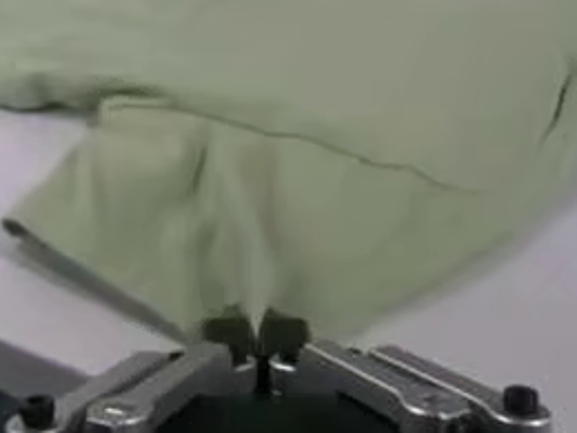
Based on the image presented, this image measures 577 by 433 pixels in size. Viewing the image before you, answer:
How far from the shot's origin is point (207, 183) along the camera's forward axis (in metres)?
0.29

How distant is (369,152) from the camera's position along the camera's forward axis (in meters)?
0.32

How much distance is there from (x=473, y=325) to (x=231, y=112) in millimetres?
156

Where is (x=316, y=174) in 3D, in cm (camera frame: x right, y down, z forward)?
(1.1, -1.8, 30.4)

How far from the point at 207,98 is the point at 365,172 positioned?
0.09 meters

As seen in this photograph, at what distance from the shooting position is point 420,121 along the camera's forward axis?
0.35 metres

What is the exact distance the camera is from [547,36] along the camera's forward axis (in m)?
0.44

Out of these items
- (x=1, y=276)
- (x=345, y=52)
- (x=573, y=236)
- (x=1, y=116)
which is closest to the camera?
(x=1, y=276)

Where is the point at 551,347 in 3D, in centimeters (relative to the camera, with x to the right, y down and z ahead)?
(8.1, 4.0, 23.8)

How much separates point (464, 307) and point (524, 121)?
0.14m

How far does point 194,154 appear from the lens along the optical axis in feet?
0.99

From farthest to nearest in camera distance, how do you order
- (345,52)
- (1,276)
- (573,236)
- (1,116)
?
(345,52), (1,116), (573,236), (1,276)

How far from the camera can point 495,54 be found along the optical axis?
41.7 cm

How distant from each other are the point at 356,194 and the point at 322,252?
3.9cm

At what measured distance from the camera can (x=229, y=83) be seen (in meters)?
0.37

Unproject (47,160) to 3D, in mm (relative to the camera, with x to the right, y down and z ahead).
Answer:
(-108, -25, 321)

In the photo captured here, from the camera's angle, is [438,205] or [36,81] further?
[36,81]

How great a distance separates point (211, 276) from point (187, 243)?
0.01 m

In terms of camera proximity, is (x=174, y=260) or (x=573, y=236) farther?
(x=573, y=236)

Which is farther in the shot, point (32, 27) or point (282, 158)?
point (32, 27)

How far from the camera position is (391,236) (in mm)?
279

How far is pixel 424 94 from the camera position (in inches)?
14.66

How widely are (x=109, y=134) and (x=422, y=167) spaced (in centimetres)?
13.4
